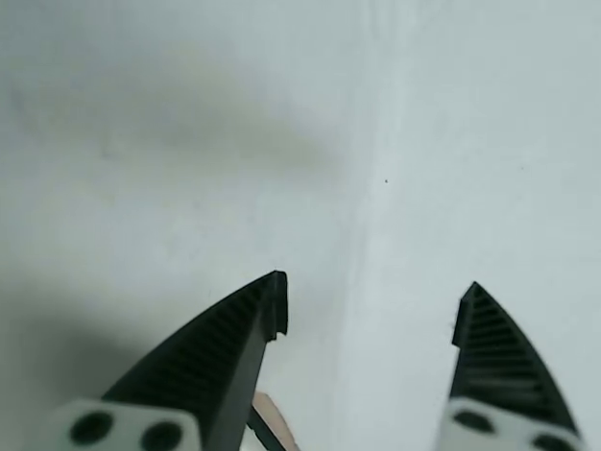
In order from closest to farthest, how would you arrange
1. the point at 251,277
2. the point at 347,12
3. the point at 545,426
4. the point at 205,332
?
the point at 545,426, the point at 205,332, the point at 347,12, the point at 251,277

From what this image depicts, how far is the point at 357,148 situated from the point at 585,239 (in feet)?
0.347

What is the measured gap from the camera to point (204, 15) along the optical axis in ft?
0.520

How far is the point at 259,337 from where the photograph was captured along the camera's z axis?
11.3cm

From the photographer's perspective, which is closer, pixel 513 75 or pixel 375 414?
pixel 513 75

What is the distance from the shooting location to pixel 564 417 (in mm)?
77

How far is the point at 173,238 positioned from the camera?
18.6cm

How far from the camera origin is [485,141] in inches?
6.71

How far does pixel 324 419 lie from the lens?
0.708ft

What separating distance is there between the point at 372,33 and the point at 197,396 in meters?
0.136

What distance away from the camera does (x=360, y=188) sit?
178mm

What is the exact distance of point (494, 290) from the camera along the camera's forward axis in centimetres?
19.1

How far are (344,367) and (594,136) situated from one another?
0.145m

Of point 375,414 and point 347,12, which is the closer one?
point 347,12

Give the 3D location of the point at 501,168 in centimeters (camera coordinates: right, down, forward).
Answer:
(8.1, -2.3, 17.4)

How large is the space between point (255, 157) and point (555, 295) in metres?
0.145

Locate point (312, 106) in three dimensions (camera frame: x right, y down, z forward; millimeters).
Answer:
(5, -46, 167)

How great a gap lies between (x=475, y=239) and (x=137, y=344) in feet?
0.522

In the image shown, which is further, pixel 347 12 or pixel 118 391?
pixel 347 12

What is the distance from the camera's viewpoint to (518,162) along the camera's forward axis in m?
0.173

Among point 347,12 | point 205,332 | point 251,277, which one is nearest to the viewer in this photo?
point 205,332

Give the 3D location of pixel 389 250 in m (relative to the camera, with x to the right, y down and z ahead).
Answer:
(0.038, 0.011, 0.186)

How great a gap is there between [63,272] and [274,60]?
0.127 metres
